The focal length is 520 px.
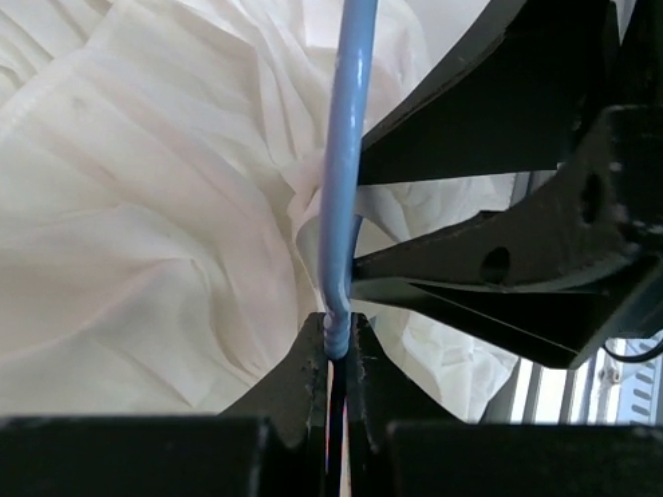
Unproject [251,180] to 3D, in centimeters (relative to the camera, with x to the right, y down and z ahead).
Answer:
(-3.9, -3.3, 25.5)

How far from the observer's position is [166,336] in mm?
221

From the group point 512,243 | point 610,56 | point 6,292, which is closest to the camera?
point 512,243

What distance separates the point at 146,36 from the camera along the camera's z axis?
0.831 feet

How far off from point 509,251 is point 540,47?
0.058 meters

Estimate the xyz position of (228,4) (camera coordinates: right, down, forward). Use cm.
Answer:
(-5.2, -12.3, 26.9)

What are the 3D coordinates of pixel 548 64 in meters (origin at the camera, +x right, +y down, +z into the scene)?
(0.056, -0.047, 0.133)

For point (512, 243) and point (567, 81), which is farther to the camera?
point (567, 81)

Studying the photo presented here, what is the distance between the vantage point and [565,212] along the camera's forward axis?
9.1 centimetres

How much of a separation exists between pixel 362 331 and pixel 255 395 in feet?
0.145

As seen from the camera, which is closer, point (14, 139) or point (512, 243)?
point (512, 243)

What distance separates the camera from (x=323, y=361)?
10.7cm

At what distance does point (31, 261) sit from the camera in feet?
0.692

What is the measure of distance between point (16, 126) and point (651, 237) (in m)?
0.234

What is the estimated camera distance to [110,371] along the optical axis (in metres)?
0.211

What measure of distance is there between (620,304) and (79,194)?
0.212 m

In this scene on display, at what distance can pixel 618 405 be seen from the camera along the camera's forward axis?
34.4 centimetres

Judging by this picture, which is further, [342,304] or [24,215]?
[24,215]

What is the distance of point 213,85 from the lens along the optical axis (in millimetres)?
264

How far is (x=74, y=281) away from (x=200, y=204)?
0.208 ft

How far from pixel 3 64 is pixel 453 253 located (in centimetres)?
20.9

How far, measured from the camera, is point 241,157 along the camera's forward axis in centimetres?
25.8

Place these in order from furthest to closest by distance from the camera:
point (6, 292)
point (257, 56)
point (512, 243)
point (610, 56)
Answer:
point (257, 56)
point (6, 292)
point (610, 56)
point (512, 243)
